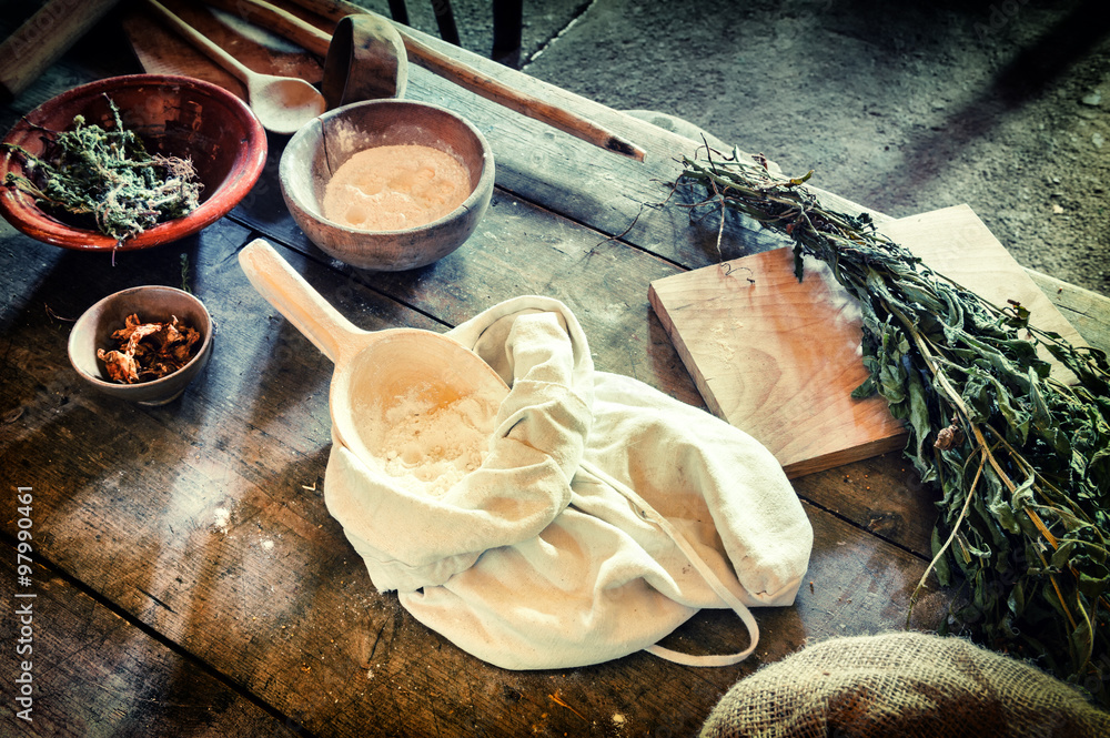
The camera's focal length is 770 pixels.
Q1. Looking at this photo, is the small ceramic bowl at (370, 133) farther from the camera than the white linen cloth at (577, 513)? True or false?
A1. True.

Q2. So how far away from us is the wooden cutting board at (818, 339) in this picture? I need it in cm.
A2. Close to 60.2 cm.

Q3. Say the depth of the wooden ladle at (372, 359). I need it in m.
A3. Its depth is about 0.537 m.

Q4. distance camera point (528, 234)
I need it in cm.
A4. It's roughly 69.9 cm from the lens.

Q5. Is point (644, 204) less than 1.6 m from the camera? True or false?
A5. True.

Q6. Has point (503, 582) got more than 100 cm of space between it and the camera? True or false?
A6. False.

